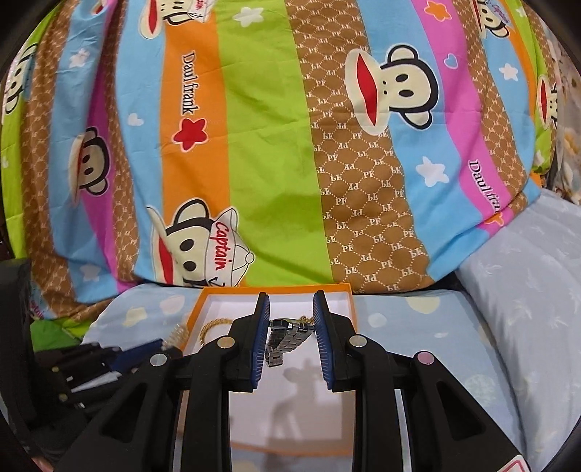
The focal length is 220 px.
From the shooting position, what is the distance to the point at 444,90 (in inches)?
11.27

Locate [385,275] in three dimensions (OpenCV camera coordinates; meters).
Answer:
(0.132, 0.043, 0.296)

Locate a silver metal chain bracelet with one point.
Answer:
[284, 339]

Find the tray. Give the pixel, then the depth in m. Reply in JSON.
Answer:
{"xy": [198, 312], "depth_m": 0.279}

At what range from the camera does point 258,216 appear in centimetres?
35.4

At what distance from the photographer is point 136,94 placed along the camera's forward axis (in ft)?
0.989

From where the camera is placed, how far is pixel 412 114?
1.045 feet

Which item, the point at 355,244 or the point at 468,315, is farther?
the point at 355,244

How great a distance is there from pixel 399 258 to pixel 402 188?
120mm

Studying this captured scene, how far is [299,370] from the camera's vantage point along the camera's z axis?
21.9 centimetres

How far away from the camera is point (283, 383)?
0.208m

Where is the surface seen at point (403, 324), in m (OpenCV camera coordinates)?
(0.139, 0.100, 0.242)

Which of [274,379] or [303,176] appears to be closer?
[274,379]

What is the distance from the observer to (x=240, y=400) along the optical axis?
0.193m

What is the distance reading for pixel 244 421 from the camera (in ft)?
0.567

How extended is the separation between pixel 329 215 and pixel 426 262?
163mm

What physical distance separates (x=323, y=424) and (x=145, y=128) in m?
0.533

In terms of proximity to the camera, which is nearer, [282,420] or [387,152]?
[282,420]

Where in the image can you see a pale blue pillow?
(526, 283)

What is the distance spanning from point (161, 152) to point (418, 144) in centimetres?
47.1
